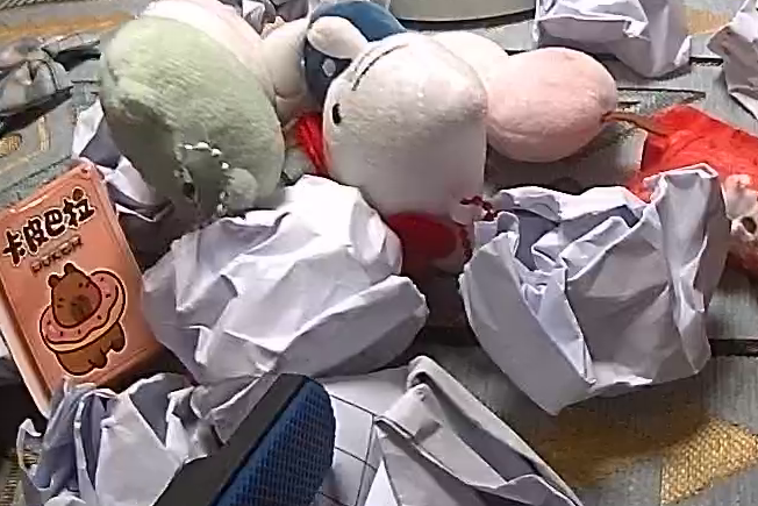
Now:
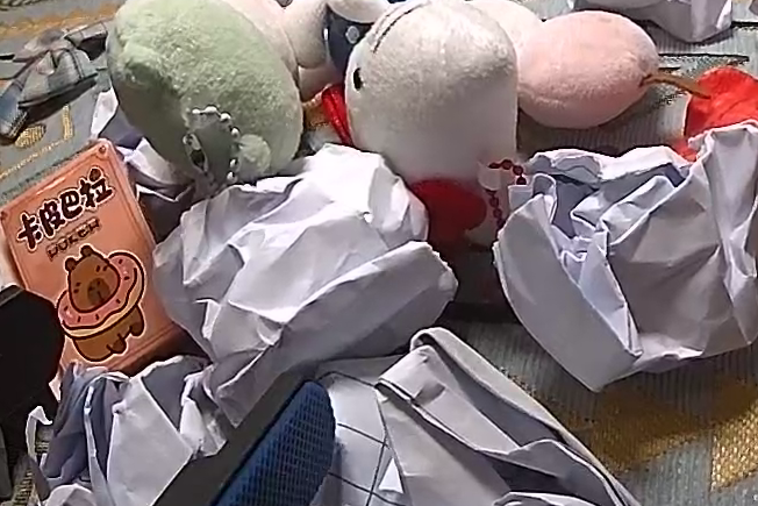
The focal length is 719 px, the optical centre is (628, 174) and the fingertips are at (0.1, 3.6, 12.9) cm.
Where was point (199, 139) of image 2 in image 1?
[190, 173]
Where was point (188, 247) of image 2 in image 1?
[181, 275]
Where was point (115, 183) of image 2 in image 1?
[97, 203]
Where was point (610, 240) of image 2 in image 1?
[569, 275]
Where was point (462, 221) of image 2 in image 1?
[431, 251]
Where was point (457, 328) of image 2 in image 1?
[431, 353]
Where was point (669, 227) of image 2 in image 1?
[623, 264]
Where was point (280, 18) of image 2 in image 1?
[259, 47]
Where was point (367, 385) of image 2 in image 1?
[363, 413]
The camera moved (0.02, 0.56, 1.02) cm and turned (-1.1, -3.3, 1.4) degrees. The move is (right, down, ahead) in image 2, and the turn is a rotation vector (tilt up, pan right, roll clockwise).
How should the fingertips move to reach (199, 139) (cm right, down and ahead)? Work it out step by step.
Same point in image 1: (190, 173)
Lens distortion: too large to triangulate
Depth ≈ 11.4 cm
Right of the camera ≈ -7.8 cm
Down from the camera ≈ -0.6 cm
From the fingertips = (right, down, depth) − fingertips = (-7.8, -0.6, 11.4) − (0.1, 3.6, 12.9) = (-7.9, -4.2, -1.5) cm
If I closed now, would that point be between the fingertips? no
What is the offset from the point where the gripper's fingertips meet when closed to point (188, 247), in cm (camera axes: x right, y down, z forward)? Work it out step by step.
Same point in image 1: (181, 275)
Lens distortion: too large to triangulate
Depth ≈ 11.5 cm
Right of the camera ≈ -8.2 cm
Down from the camera ≈ 1.4 cm
From the fingertips = (right, down, depth) − fingertips = (-8.2, 1.4, 11.5) − (0.1, 3.6, 12.9) = (-8.3, -2.2, -1.4) cm
If I closed now, would that point be between the fingertips? no
